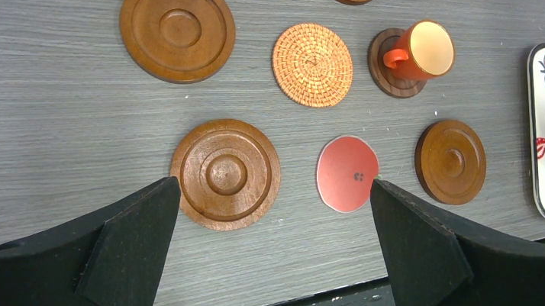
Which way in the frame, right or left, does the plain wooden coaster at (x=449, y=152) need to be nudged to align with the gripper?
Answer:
left
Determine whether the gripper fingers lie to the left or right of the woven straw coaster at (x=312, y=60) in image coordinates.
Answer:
left
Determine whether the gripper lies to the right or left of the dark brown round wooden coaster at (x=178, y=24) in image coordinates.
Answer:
right
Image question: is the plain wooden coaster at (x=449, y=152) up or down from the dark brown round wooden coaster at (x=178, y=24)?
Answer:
down
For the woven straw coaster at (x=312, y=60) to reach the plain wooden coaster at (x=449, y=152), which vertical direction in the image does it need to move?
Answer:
down
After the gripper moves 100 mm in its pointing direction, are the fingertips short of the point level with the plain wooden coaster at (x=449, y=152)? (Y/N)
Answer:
Y
